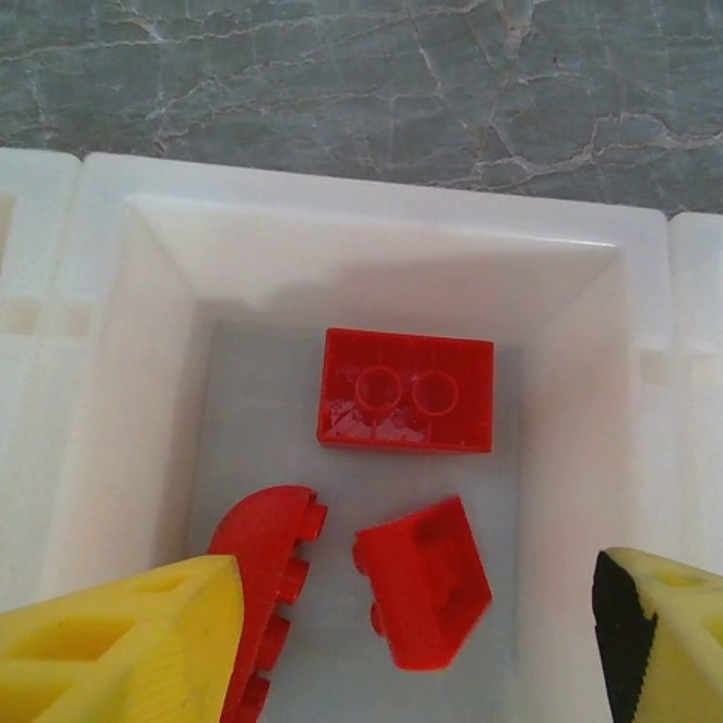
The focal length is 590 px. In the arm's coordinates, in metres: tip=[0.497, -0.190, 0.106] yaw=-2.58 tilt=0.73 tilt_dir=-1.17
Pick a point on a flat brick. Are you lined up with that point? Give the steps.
Flat brick: pixel (407, 392)
Spot straight below the gripper: (396, 570)
Gap right in the picture ~ 0.007 m
Gap up in the picture ~ 0.044 m
Picture right, in the arm's axes = (cos(yaw), sin(yaw)) = (cos(-2.58), sin(-2.58)) = (-0.846, -0.533)
Picture up, in the arm's axes = (-sin(yaw), cos(yaw)) = (0.533, -0.846)
Move = gap right * picture right + gap up * picture up = 0.007 * (-0.846, -0.533) + 0.044 * (0.533, -0.846) = (0.018, -0.041) m
Target = tip + move = (0.497, -0.190) + (0.018, -0.041) = (0.515, -0.231) m
Length of the move = sqrt(0.018**2 + (-0.041)**2) = 0.045 m
Lined up (within 0.02 m)? 0.045 >= 0.02, so no
